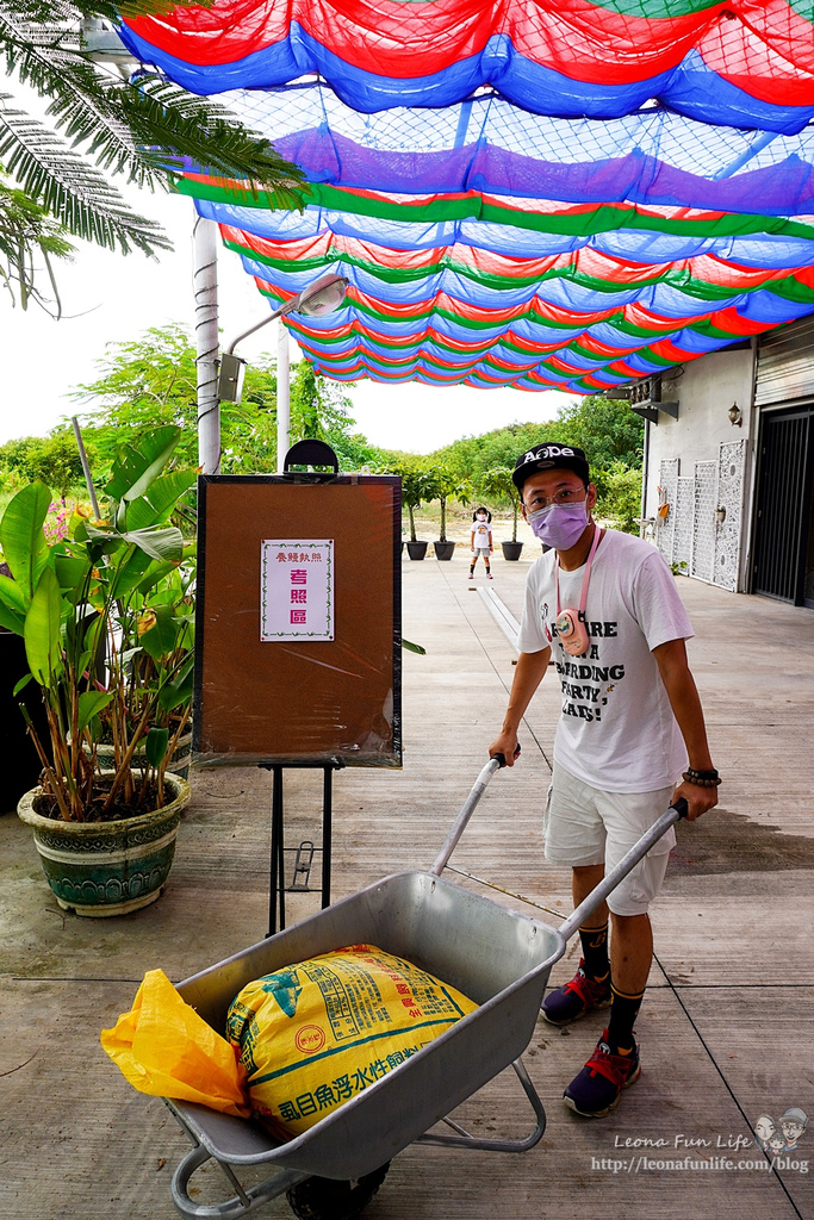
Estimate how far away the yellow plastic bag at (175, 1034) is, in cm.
162.4
